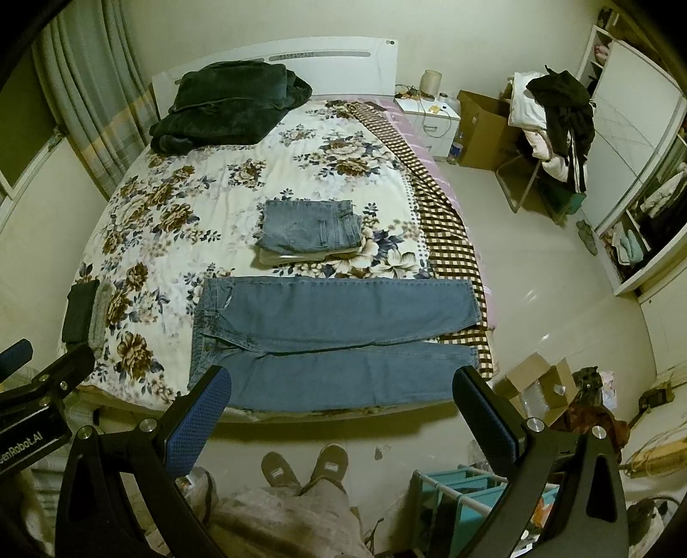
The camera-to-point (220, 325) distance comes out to 27 inches.
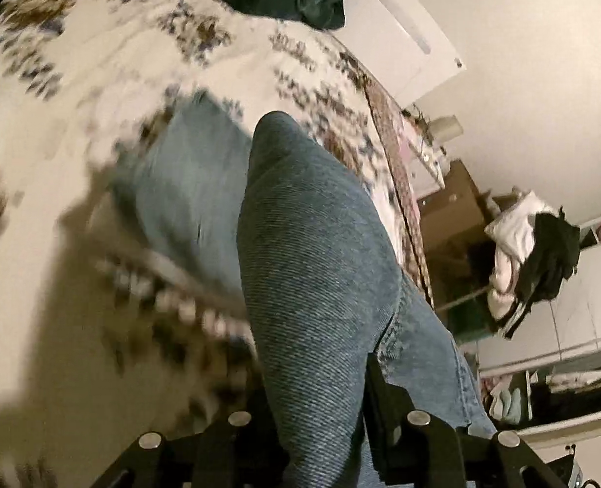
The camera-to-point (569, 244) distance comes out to 49 inches.
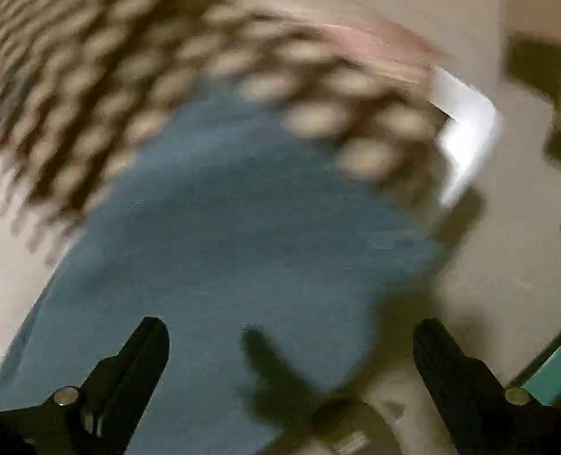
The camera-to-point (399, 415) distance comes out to 6 inches.
